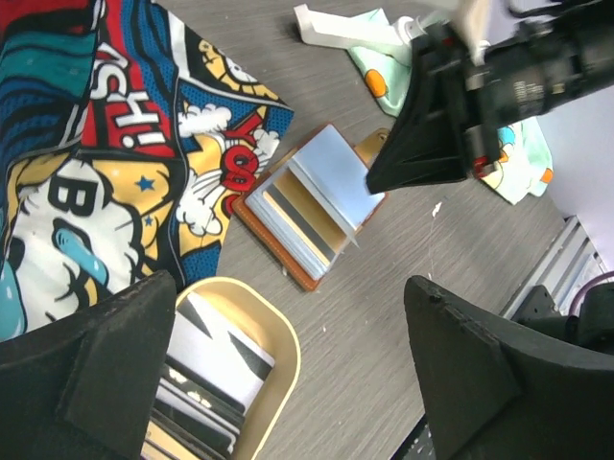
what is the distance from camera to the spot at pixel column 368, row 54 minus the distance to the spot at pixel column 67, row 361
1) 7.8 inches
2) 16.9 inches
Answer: 2) 16.9 inches
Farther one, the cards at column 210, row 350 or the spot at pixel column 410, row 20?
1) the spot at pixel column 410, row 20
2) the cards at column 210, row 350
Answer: 1) the spot at pixel column 410, row 20
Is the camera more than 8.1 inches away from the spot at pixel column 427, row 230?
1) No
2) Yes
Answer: 2) Yes
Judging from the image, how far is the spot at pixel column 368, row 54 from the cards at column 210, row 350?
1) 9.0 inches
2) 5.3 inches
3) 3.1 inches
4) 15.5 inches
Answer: 4) 15.5 inches
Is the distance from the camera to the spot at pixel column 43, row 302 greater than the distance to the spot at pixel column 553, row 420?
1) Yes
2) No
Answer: 1) Yes
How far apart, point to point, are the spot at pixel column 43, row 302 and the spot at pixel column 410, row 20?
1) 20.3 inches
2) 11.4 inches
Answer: 1) 20.3 inches
